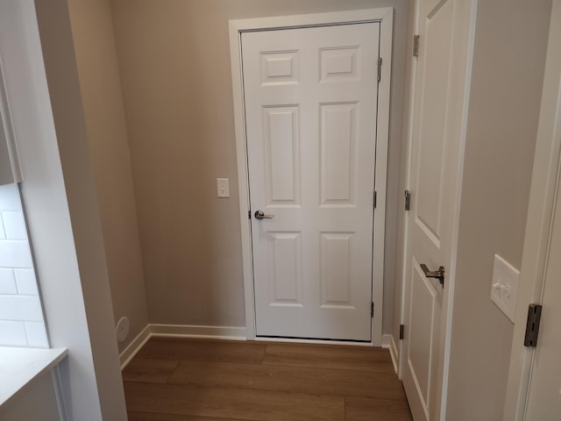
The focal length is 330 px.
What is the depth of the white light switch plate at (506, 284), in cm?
77.9
